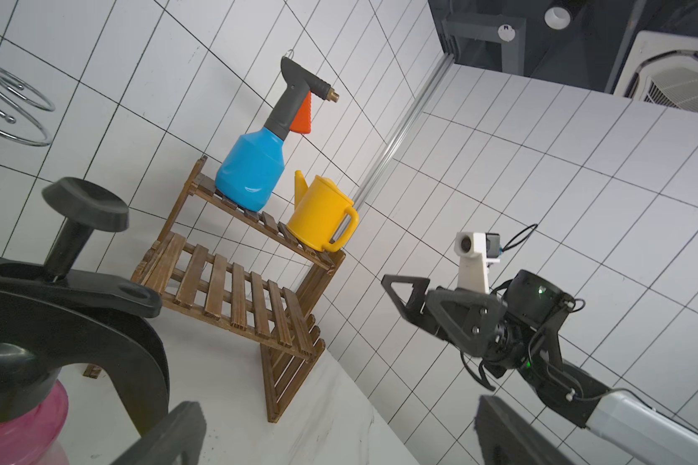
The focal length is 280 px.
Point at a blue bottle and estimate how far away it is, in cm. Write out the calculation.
Position in the image: (251, 169)
Endpoints: (231, 200), (312, 74)
Size in pixels = sqrt((312 - 231)^2 + (200 - 74)^2) = 150 px
Real size ≈ 23.7 cm
Distance from the camera = focal length * real size / size in pixels = 280 * 23.7 / 150 = 44.2 cm
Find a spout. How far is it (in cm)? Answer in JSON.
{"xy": [302, 186], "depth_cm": 59.5}
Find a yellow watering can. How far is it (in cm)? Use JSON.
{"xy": [324, 205], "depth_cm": 53.4}
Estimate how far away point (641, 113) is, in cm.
60.0
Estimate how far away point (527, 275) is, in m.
0.367
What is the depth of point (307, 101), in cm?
47.4
